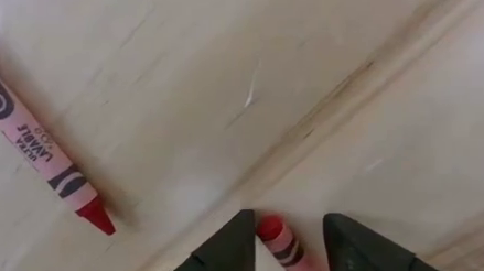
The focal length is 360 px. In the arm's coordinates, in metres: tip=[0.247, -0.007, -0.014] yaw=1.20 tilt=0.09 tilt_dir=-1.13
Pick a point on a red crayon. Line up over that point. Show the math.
Red crayon: at (273, 231)
Spot straight below the gripper: (294, 226)
Offset right in the picture: about -0.006 m
Offset up in the picture: about 0.001 m
Picture right, in the arm's axes = (cos(yaw), sin(yaw)) = (cos(1.20), sin(1.20)) = (0.362, 0.932)
Picture up, in the arm's axes = (-sin(yaw), cos(yaw)) = (-0.932, 0.362)
Move = offset right * picture right + offset up * picture up = -0.006 * (0.362, 0.932) + 0.001 * (-0.932, 0.362) = (-0.003, -0.005) m
Goal = tip + move = (0.247, -0.007) + (-0.003, -0.005) = (0.244, -0.012) m
Length of the move = sqrt((-0.003)^2 + (-0.005)^2) = 0.006 m
Lined up already (within 0.02 m)? 0.006 < 0.02, so yes
